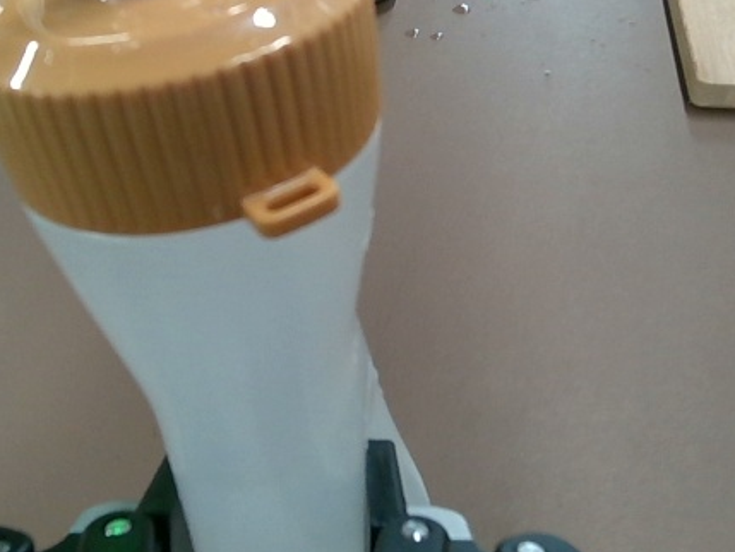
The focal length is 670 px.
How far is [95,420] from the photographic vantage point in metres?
0.272

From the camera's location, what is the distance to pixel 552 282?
11.74 inches

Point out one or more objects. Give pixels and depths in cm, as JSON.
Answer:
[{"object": "bottle", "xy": [244, 336], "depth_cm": 8.5}]

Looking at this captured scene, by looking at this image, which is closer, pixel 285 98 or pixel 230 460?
pixel 285 98

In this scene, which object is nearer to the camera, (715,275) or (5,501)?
(5,501)

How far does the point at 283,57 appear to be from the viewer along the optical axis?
64 mm

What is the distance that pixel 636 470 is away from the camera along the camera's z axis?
0.800ft

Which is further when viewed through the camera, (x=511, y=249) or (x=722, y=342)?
(x=511, y=249)

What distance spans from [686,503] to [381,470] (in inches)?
5.68

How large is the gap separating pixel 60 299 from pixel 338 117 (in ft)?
0.935

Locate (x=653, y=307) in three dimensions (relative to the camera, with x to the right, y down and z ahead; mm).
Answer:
(120, 13, 286)

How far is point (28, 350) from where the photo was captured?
29.7cm

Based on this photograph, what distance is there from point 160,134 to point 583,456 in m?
0.224

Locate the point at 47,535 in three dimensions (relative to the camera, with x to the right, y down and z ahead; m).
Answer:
(-0.119, 0.096, 0.244)

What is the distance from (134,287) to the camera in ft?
0.255

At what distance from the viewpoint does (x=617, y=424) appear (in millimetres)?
255

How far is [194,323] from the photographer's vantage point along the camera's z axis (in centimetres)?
8.2
